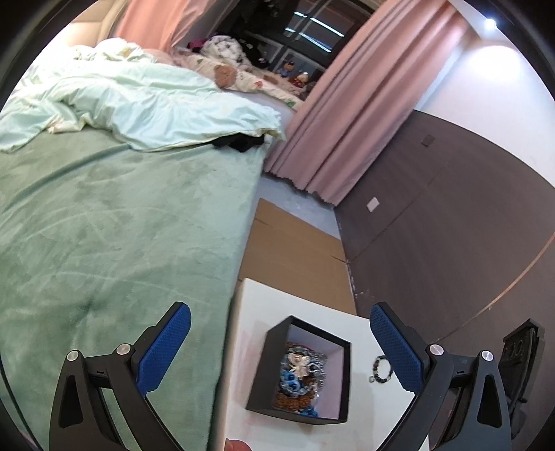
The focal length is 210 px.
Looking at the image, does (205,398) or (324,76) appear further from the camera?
(324,76)

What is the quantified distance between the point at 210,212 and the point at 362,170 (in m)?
1.52

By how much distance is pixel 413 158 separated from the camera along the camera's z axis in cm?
112.1

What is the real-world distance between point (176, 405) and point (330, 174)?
1692mm

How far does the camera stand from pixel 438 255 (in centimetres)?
76.7

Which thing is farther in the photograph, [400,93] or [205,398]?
[400,93]

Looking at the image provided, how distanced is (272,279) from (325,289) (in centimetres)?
32.2

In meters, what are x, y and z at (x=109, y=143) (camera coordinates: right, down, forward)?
(-0.380, -0.219, 0.329)

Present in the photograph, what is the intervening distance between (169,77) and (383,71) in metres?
1.34

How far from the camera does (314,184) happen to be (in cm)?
165.4

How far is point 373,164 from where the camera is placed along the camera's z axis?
153.7 cm

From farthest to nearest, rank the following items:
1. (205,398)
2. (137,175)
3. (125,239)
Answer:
(137,175) > (125,239) > (205,398)

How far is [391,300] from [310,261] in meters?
0.51

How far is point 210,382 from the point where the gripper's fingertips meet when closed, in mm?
159

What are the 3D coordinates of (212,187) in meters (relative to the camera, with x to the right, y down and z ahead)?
(-0.144, -0.117, 0.434)

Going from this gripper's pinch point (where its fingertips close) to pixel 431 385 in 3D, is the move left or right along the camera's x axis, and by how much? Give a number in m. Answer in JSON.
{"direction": "right", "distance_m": 0.049}

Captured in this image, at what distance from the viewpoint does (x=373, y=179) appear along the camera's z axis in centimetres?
147.8

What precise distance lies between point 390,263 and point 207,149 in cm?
101.4

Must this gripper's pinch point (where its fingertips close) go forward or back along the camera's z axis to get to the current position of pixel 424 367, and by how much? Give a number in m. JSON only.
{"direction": "back", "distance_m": 0.076}

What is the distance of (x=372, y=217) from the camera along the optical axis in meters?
1.33

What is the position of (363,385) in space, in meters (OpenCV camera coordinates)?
(0.144, 0.246, 0.283)

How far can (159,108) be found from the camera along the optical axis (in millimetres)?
449

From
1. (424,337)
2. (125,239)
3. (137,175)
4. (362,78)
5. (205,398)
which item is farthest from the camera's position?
(362,78)

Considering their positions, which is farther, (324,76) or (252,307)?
(324,76)

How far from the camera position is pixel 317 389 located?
235 mm

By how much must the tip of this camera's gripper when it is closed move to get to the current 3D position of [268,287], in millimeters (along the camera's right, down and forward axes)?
(-16, 38, 201)

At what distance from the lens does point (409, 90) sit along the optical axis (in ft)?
3.46
